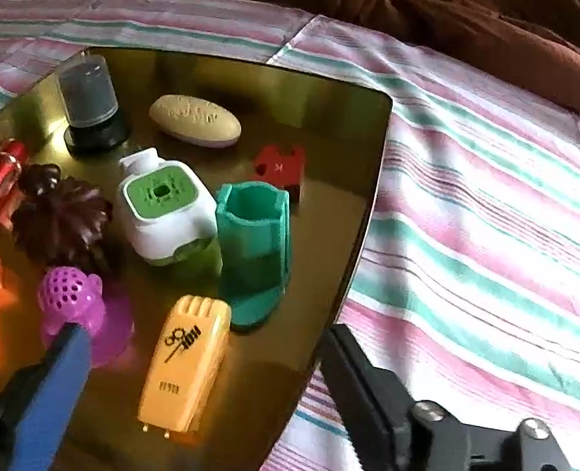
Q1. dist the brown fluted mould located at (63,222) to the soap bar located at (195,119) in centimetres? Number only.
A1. 12.1

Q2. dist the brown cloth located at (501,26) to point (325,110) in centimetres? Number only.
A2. 29.5

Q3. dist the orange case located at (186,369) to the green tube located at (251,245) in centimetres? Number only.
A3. 6.4

